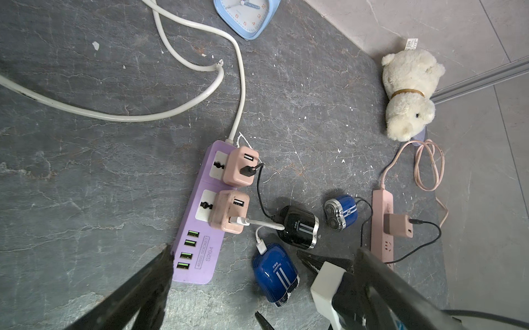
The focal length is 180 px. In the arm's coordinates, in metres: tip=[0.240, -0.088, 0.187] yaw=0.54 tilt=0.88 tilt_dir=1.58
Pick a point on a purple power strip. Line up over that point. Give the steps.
Purple power strip: at (199, 248)
Spot straight below the gripper: (200, 233)
Offset right in the image ≈ 0.001 m
Offset up in the image ≈ -0.014 m
Image right, in the arm's axes = (cos(yaw), sin(yaw)) = (cos(0.54), sin(0.54)) = (0.858, 0.514)
Image up, in the arm's axes = (-sin(yaw), cos(yaw)) = (-0.514, 0.858)
Move = offset right × image right + offset up × image up = 0.001 × (0.858, 0.514) + (-0.014) × (-0.514, 0.858) = (0.008, -0.011) m
Goal = tip + move = (0.240, -0.088) + (0.008, -0.011) = (0.248, -0.099) m
Length of the move = √(0.008² + (-0.011)²) = 0.014 m
Lined up already (within 0.02 m)? 0.014 < 0.02, so yes
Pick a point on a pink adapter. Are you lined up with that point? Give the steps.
Pink adapter: at (227, 211)
Spot straight below the gripper: (200, 233)
Offset right in the image ≈ 0.015 m
Offset up in the image ≈ 0.024 m
Image right, in the arm's axes = (cos(yaw), sin(yaw)) = (cos(0.54), sin(0.54)) = (0.858, 0.514)
Image up, in the arm's axes = (-sin(yaw), cos(yaw)) = (-0.514, 0.858)
Move = offset right × image right + offset up × image up = 0.015 × (0.858, 0.514) + 0.024 × (-0.514, 0.858) = (0.001, 0.028) m
Goal = tip + move = (0.240, -0.088) + (0.001, 0.028) = (0.241, -0.060) m
Length of the move = √(0.001² + 0.028²) = 0.028 m
Lined up (within 0.02 m)? 0.028 ≥ 0.02, so no
